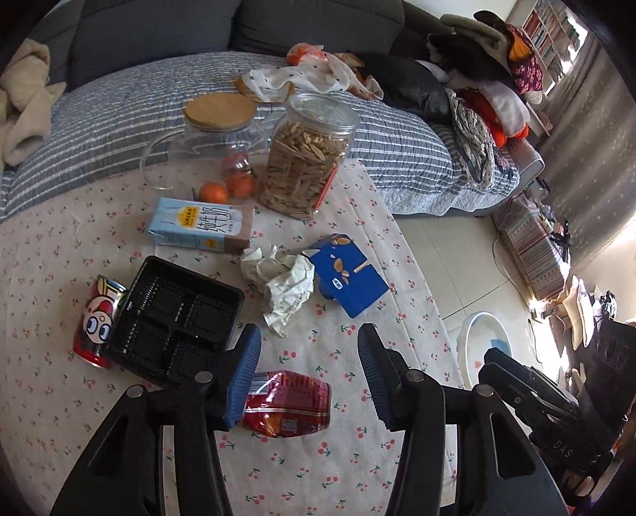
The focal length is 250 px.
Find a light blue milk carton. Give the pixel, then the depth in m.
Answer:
(199, 226), 0.234 m

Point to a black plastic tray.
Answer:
(175, 322)

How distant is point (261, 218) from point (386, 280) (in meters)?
0.186

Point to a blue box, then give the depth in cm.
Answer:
[346,274], 28.1 cm

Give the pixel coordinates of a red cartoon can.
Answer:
(97, 322)

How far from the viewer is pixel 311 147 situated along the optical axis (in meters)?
0.234

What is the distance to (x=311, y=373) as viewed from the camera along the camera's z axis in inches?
9.24

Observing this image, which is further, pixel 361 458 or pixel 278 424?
pixel 361 458

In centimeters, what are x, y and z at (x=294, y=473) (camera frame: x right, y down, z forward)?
(-1.6, 20.3, 17.7)

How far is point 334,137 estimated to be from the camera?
0.742 ft

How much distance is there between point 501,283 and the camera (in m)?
0.930

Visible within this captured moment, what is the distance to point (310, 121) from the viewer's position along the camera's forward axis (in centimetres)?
21.2

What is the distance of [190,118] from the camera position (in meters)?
0.195

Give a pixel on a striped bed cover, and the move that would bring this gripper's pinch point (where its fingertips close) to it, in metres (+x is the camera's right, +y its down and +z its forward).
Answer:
(398, 131), offset (0.196, -0.342, 0.334)

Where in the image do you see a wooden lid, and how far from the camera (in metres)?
(220, 110), 0.210 metres

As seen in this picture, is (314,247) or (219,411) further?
(314,247)

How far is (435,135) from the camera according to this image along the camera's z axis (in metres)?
0.543

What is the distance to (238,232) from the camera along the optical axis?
0.247 meters

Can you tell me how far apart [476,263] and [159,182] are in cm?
116.6

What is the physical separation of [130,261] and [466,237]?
121.5 cm

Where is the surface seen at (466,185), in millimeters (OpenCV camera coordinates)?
(483, -255, 618)

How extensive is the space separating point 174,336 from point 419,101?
0.751 m
